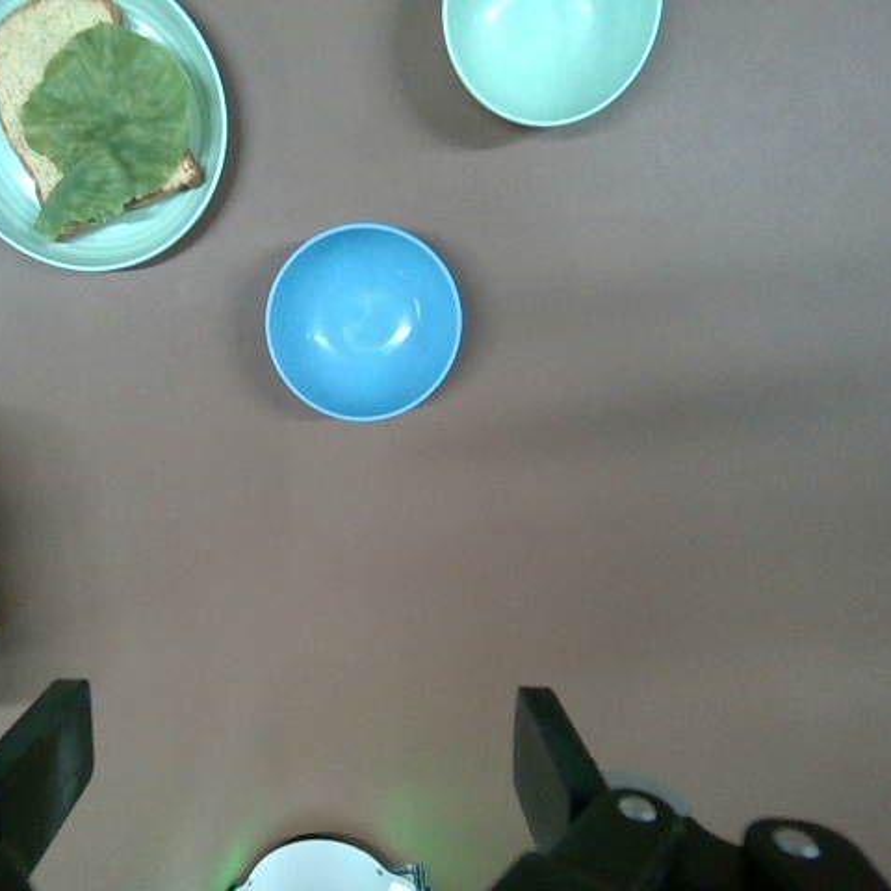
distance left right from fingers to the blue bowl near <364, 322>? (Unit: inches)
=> right by 0.8 in
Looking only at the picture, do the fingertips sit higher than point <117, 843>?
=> yes
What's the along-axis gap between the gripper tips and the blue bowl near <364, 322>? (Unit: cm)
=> 39.1 cm
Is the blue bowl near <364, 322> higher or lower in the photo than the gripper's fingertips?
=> higher
